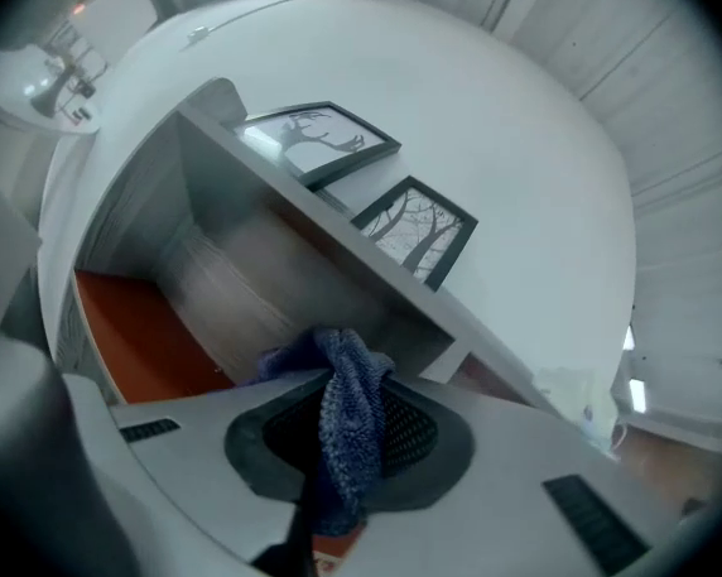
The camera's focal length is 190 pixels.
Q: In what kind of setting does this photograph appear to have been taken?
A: It appears to have been taken indoors, beside a white wall with a wooden storage unit.
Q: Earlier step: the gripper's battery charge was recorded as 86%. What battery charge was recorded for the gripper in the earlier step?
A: 86%
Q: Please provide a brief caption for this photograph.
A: Robot gripper holding textured fabric
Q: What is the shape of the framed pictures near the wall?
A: The framed pictures are rectangular.
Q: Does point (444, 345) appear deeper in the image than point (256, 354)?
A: no
